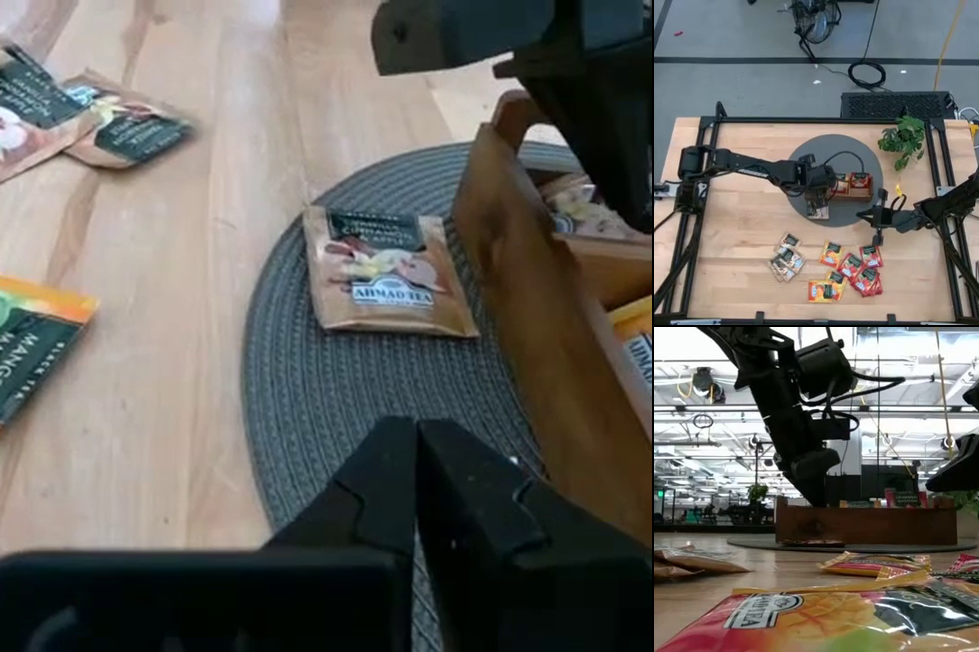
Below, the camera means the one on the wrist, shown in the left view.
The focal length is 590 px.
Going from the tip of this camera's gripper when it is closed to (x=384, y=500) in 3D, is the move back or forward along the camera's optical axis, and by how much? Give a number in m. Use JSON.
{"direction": "back", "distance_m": 0.039}

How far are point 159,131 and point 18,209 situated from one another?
84 millimetres

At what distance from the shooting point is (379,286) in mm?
233

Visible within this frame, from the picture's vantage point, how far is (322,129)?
0.330 m

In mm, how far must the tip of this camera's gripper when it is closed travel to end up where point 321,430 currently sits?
82

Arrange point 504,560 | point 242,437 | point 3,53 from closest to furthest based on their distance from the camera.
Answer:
point 504,560
point 242,437
point 3,53

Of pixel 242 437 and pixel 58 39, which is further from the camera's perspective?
pixel 58 39

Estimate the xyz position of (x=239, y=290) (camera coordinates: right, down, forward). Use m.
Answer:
(-0.032, -0.013, 0.227)

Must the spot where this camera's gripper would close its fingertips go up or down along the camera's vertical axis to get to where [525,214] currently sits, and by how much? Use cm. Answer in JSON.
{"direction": "up", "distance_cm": 6.0}

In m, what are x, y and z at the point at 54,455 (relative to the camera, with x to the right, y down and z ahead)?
(-0.076, 0.036, 0.168)

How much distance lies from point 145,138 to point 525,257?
0.615ft

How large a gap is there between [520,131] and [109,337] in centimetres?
18.3

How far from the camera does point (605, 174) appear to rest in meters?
0.212

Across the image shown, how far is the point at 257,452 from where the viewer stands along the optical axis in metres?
0.178

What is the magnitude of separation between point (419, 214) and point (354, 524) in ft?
0.769

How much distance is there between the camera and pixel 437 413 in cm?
19.8

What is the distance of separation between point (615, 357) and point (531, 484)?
0.101m

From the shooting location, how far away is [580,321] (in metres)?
0.174

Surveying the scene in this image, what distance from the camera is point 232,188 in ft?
0.903

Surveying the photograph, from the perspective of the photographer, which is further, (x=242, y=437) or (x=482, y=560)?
(x=242, y=437)

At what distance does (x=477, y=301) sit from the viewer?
241 mm

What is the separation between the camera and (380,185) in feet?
0.971

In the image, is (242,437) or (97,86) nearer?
(242,437)

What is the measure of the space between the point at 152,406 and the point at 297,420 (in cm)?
4.5

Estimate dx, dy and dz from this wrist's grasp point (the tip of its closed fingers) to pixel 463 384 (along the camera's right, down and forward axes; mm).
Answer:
(33, 2, 101)

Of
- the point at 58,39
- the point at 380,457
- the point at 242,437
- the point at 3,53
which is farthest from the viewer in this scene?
the point at 58,39

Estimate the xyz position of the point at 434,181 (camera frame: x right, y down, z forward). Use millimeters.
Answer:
(57, -76, 307)
